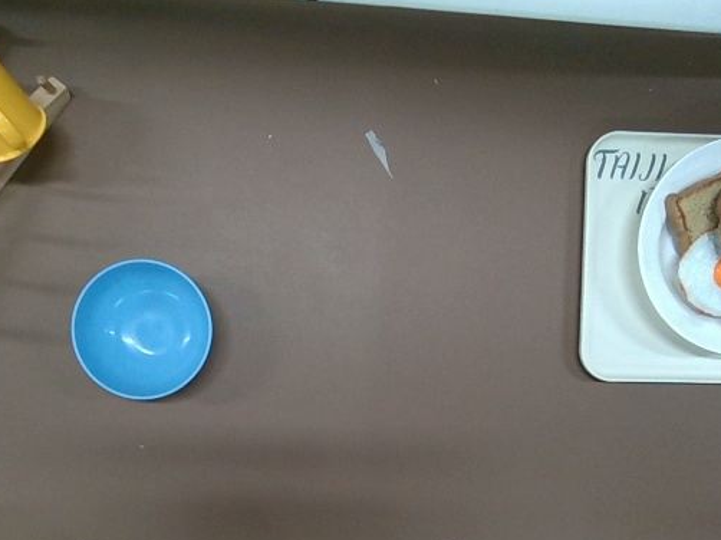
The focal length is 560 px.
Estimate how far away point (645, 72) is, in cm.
59.1
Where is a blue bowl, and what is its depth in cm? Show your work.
Position in the image: (140, 319)
Opposite edges: (72, 330), (211, 330)
Span in the image = 211 − 72 = 139 px
Physical span ≈ 13.3 cm
Depth = focal length × physical span / span in the image = 560 × 13.3 / 139 = 53.6 cm
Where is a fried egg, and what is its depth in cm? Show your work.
Position in the image: (704, 276)
Opposite edges: (694, 244), (717, 316)
Span in the image = √((717 − 694)² + (316 − 244)²) = 76 px
Physical span ≈ 8.1 cm
Depth = focal length × physical span / span in the image = 560 × 8.1 / 76 = 59.7 cm
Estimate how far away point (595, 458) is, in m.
0.596
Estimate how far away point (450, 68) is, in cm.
58.5
